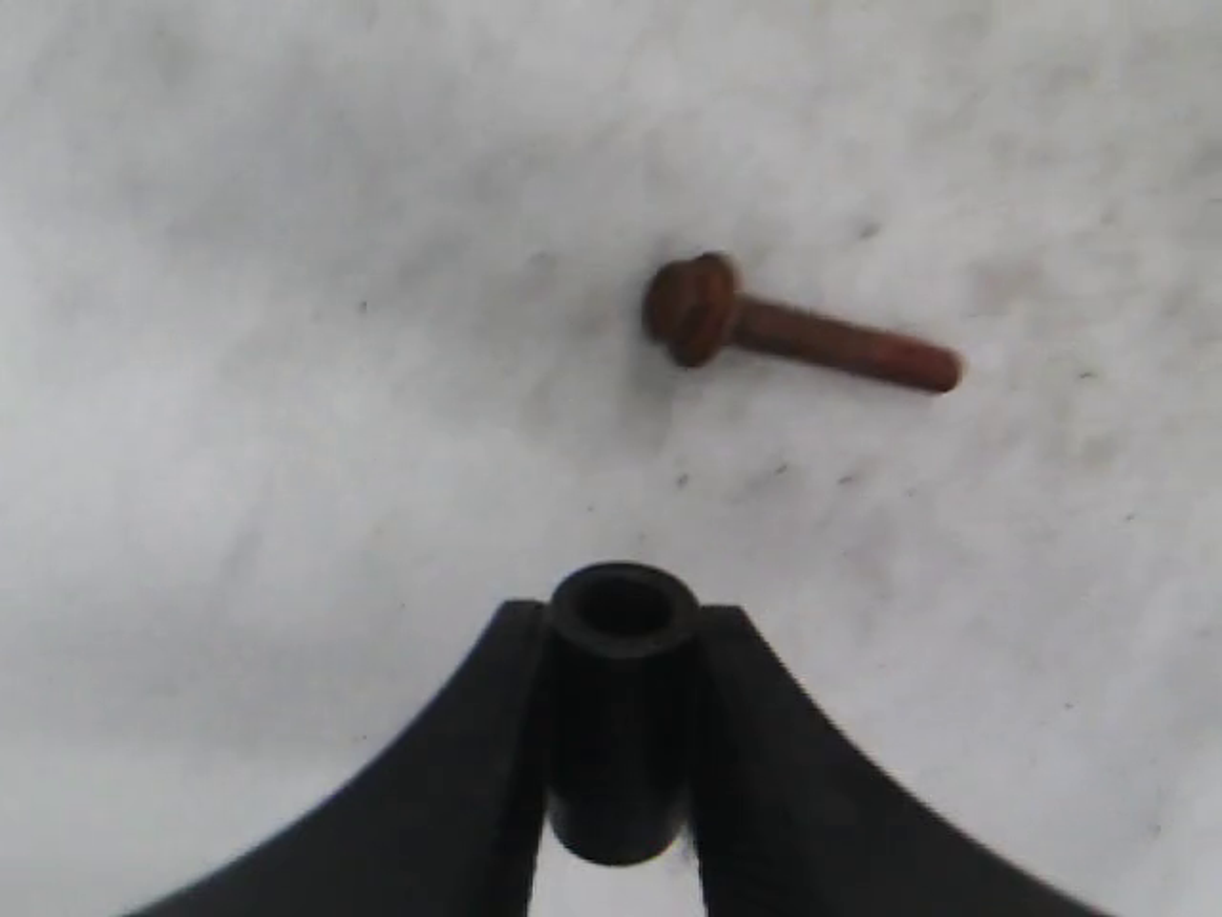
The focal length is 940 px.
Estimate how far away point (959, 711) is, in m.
0.232
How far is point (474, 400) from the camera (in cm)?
16.1
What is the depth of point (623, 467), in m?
0.177
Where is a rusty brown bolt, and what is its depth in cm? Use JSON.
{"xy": [793, 335], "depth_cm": 17.6}
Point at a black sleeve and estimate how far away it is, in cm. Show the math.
Position in the image: (621, 734)
Edge pixels: (605, 864), (626, 565)
Span in the image = √((626 − 605)² + (864 − 565)²) = 300 px
True span ≈ 3.6 cm
Depth = focal length × true span / span in the image = 940 × 3.6 / 300 = 11.3 cm
